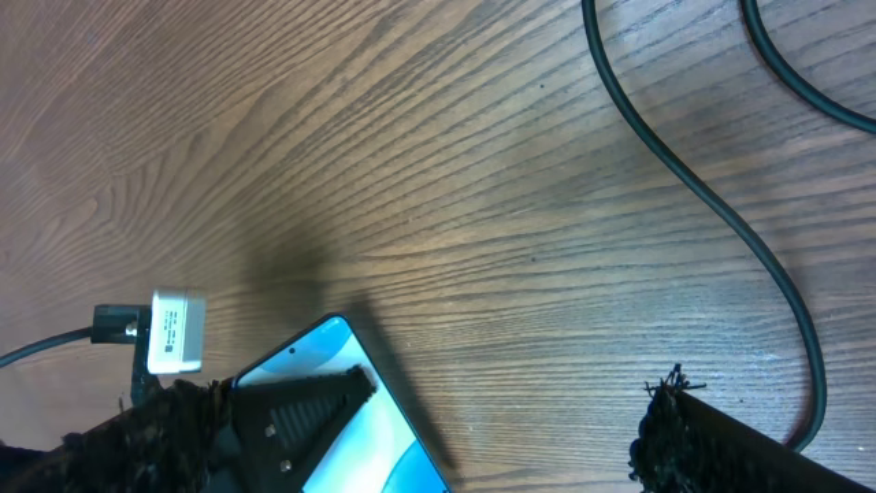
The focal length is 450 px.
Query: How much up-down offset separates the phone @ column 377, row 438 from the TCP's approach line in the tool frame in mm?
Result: Jog 155 millimeters down.
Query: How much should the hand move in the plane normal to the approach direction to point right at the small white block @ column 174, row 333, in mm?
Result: Go 123 millimeters left and 54 millimeters down.
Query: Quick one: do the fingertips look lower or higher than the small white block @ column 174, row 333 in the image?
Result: The fingertips are lower in the image.
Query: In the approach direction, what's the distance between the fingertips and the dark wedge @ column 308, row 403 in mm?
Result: Something like 112 millimeters.
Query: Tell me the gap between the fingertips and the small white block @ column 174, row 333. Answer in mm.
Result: My estimate: 167 millimeters.
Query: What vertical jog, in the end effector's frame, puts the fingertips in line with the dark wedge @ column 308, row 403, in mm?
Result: Shift 109 millimeters down.
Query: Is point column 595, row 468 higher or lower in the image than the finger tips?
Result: In the image, point column 595, row 468 appears lower than the finger tips.
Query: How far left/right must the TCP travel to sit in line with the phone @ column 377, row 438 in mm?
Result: Best guess: 36 millimeters left.
